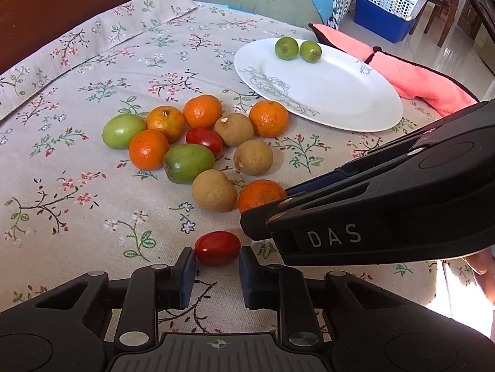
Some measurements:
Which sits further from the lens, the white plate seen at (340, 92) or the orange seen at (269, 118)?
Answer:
The white plate.
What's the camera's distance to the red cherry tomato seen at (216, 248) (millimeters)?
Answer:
About 160 millimeters.
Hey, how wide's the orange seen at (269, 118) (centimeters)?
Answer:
About 3.4 centimeters.
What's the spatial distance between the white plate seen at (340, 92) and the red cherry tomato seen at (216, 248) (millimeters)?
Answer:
About 249 millimeters.
